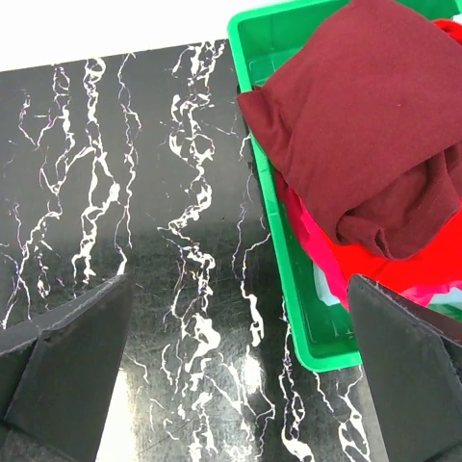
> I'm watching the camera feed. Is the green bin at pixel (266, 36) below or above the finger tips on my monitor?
above
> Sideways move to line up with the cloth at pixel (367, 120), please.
0.093 metres right
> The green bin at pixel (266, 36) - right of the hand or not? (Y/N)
Y
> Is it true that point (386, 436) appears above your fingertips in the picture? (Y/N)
N
